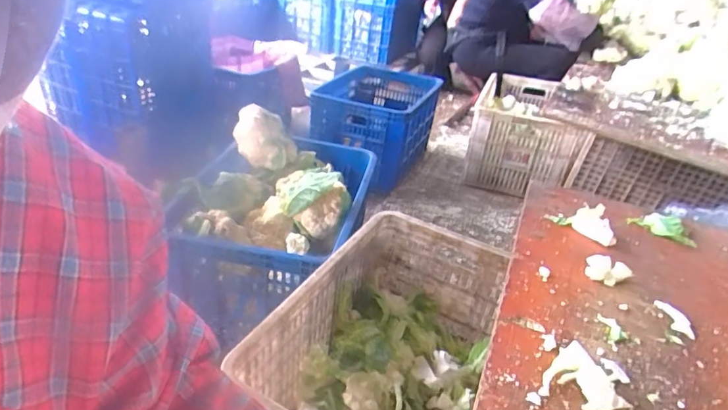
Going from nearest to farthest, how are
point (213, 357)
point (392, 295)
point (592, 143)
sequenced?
point (213, 357), point (392, 295), point (592, 143)

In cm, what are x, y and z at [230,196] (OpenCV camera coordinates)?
(-30.1, -1.8, 104.7)

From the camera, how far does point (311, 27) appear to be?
2710 millimetres

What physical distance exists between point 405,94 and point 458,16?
1.315 feet

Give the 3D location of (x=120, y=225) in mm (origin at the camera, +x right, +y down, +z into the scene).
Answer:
(-117, 10, 220)

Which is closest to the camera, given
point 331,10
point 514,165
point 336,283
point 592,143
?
point 336,283

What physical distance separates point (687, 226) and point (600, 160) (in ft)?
2.223

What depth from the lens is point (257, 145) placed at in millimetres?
1146

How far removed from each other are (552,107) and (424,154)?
62.0 cm

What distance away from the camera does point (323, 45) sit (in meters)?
2.732

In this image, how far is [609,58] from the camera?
217.6 centimetres

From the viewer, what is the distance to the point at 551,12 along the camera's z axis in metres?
1.852

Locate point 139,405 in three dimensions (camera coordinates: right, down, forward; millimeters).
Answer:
(-122, 109, 242)

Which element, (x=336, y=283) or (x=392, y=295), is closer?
(x=336, y=283)

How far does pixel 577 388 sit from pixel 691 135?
3.739ft

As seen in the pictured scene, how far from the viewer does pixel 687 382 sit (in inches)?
23.16

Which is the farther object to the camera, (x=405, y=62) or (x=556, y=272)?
(x=405, y=62)

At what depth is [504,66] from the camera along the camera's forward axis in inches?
89.54

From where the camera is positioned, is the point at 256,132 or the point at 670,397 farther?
the point at 256,132

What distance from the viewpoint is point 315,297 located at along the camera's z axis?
0.787 meters

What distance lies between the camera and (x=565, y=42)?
6.621 feet

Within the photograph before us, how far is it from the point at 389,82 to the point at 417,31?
647 mm

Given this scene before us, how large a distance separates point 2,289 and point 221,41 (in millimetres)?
1914
